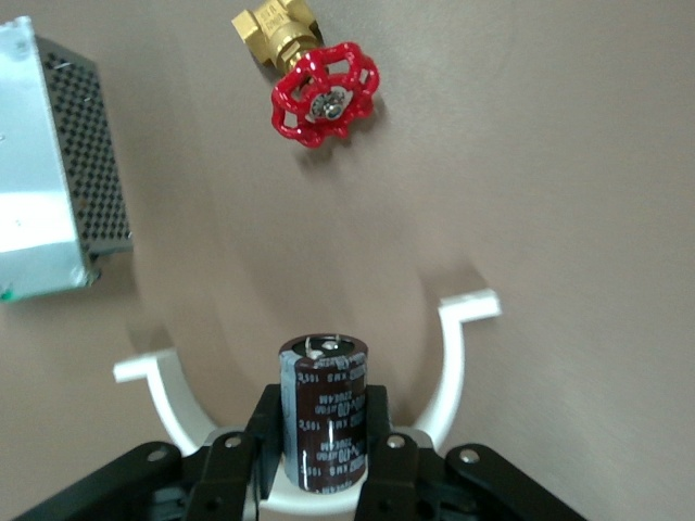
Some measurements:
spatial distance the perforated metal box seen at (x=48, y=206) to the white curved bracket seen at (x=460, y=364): 8.3 inches
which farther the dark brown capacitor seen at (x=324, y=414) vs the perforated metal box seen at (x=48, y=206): the perforated metal box
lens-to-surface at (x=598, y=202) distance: 7.7 inches
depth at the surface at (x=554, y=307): 7.9 inches
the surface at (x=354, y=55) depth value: 6.6 inches
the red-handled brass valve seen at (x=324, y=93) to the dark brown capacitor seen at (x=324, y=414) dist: 4.8 inches
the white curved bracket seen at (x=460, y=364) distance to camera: 7.4 inches
